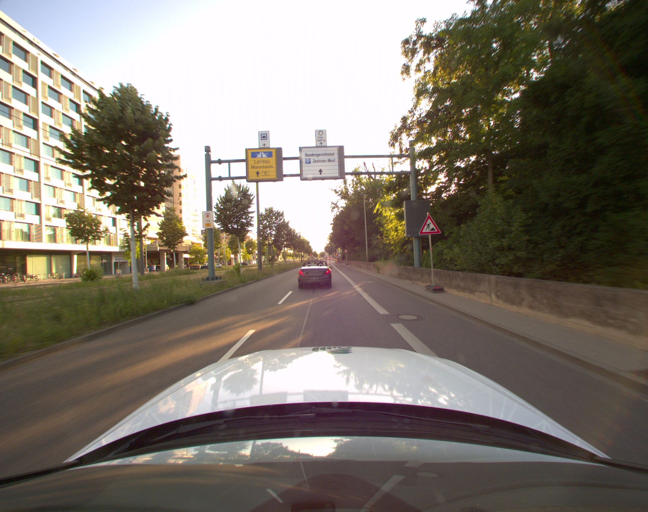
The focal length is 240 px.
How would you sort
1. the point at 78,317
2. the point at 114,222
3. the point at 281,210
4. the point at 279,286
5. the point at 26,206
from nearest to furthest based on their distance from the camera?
the point at 78,317 → the point at 279,286 → the point at 281,210 → the point at 26,206 → the point at 114,222

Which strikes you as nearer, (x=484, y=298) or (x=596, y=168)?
(x=596, y=168)

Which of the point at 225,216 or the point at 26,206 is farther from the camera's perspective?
the point at 26,206

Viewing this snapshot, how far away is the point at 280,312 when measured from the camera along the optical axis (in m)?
7.10

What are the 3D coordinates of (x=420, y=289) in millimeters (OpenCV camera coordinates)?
(3808, 1413, 10066)

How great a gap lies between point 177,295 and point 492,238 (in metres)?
10.4

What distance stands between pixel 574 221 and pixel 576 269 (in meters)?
1.30

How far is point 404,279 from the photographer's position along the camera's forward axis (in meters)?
13.5

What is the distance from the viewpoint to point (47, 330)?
450 centimetres

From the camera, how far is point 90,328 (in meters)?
5.15

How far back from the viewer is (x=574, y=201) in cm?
672

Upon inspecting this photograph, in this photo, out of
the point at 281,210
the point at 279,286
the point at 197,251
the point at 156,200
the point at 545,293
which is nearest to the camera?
the point at 545,293

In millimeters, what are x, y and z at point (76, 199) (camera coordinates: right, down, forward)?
(-39073, -8485, 37617)

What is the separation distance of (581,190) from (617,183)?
55 centimetres

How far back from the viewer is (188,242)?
7919cm

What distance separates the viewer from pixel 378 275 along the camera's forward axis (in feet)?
58.7

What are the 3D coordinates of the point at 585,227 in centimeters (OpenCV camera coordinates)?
(624, -65, 588)

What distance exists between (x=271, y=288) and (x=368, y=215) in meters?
20.4

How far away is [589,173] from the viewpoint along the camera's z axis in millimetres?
5427

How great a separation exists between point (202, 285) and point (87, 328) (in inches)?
245

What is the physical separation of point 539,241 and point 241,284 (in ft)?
43.0

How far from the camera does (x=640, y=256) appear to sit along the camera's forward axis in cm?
434

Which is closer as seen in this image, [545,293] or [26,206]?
[545,293]
